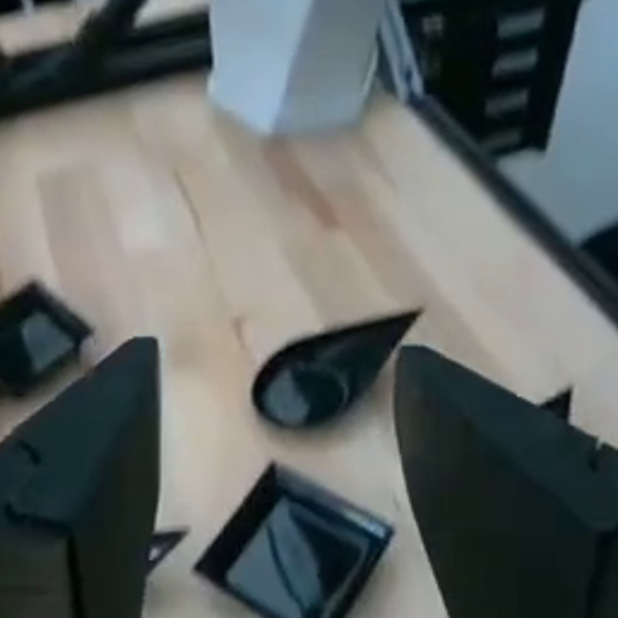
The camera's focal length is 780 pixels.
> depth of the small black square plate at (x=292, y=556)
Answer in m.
0.326
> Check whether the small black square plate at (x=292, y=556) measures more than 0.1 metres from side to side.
No.
